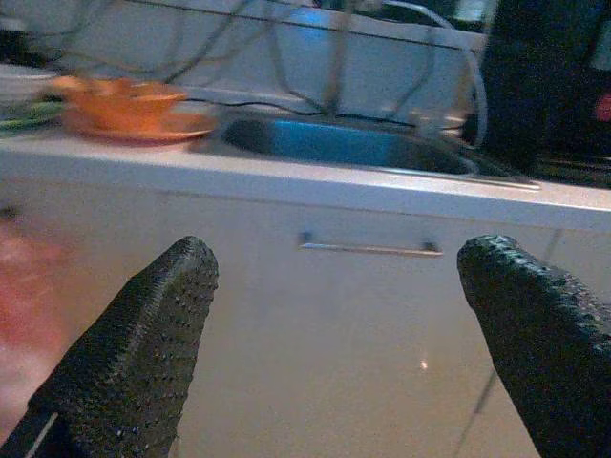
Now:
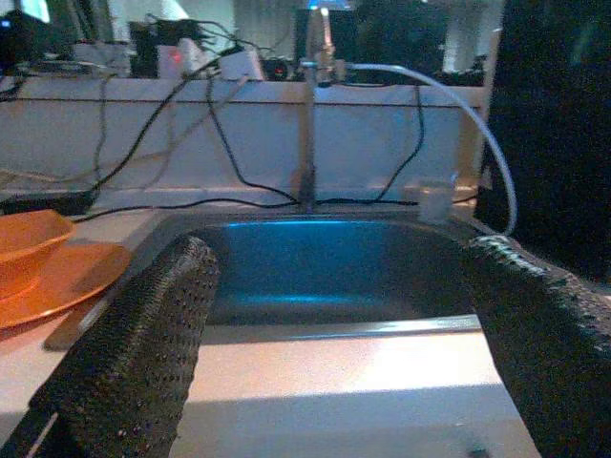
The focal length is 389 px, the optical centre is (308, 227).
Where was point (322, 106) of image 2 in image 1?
[354, 34]
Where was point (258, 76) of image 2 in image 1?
[308, 3]
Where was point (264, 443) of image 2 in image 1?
[314, 206]
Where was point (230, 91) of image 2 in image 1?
[283, 12]
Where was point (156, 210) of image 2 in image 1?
[214, 104]
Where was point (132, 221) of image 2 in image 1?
[199, 107]
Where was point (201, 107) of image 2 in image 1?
[260, 23]
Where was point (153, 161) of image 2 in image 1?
[216, 64]
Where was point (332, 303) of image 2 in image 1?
hidden
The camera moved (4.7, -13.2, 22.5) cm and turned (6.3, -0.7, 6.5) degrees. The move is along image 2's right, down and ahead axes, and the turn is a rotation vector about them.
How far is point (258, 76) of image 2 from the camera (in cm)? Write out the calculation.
Match in image 1: (308, 3)
Lens distortion: small
Without the rotation = (308, 3) rotated by (-6.3, 0.7, -6.5) degrees = (291, 58)
Disparity in x = 291 - 258 = 33 px
Pixels from centre = 291 - 308 = -17 px
Depth = (focal length * move right - pixels from centre * move ahead) / disparity = (389 * 4.7 - (-17) * 22.5) / 33 = (1828.3 - (-382.5)) / 33 = 2210.8 / 33 = 67.0 cm
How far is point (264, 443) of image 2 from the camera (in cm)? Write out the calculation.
Match in image 1: (314, 206)
Lens distortion: small
Without the rotation = (314, 206) rotated by (-6.3, 0.7, -6.5) degrees = (319, 248)
Disparity in y = 248 - 443 = -195 px
Pixels from centre = 248 - 227 = 21 px
Depth = (focal length * move down - pixels from centre * move ahead) / disparity = (389 * (-13.2) - 21 * 22.5) / (-195) = (-5134.8 - 472.5) / (-195) = -5607.3 / (-195) = 28.8 cm
